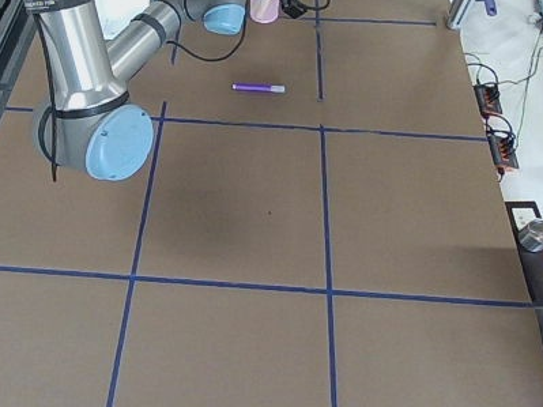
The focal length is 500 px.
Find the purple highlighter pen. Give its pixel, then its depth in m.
(252, 87), 1.307 m
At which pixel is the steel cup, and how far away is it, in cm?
(538, 236), 109.3 cm
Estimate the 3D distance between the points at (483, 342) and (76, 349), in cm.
77.2
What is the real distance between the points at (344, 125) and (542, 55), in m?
0.76
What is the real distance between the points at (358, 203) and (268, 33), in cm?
57.3
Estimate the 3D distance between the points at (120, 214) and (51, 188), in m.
0.18
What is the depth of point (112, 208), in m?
1.12
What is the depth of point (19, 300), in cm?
100.2
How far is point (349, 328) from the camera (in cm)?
97.1
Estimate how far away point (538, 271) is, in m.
1.07
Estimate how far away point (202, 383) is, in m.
0.92
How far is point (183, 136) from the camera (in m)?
1.23
